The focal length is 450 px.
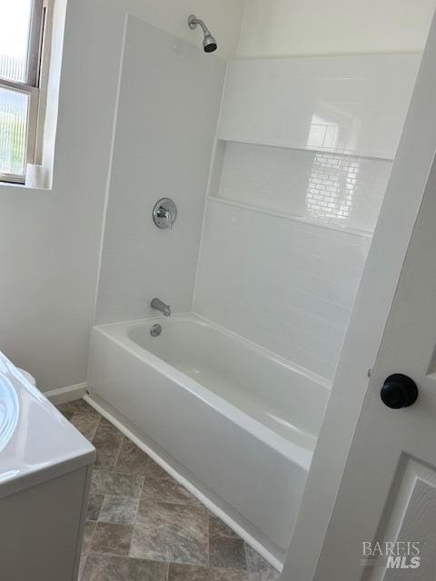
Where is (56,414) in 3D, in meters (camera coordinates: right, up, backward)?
(-0.47, -0.36, -1.31)

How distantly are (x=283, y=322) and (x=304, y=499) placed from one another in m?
1.22

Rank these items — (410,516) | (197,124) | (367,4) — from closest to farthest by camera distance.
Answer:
(410,516), (367,4), (197,124)

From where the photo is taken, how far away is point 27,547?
1106mm

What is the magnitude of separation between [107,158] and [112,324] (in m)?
0.95

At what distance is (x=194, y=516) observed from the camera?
6.33ft

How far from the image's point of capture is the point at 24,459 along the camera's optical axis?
1101 mm

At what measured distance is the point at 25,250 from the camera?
87.5 inches

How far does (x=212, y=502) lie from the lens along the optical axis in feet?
6.55

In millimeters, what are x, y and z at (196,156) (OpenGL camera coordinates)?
(-131, 823, -2762)

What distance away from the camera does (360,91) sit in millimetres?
2197

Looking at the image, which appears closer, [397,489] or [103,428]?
[397,489]

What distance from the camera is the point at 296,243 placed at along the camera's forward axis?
2.52 m

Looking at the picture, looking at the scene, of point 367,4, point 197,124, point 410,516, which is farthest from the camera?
point 197,124

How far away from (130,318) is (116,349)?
352 millimetres

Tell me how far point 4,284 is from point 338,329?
1.71 metres

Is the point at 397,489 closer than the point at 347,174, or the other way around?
the point at 397,489

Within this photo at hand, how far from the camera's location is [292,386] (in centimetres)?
254

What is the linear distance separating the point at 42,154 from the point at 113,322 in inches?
39.5

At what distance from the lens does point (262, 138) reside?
2580 millimetres

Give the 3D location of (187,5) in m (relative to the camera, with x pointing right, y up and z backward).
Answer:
(-0.16, 1.54, -2.43)

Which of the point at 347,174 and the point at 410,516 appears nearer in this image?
the point at 410,516

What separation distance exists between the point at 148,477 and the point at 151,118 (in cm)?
186
